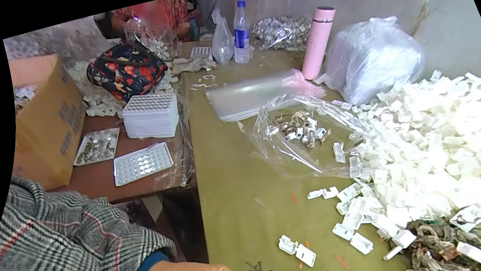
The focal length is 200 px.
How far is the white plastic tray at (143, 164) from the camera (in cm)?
50.3
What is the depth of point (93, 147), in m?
0.543
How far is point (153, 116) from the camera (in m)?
0.541
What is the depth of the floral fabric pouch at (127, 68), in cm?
70.2
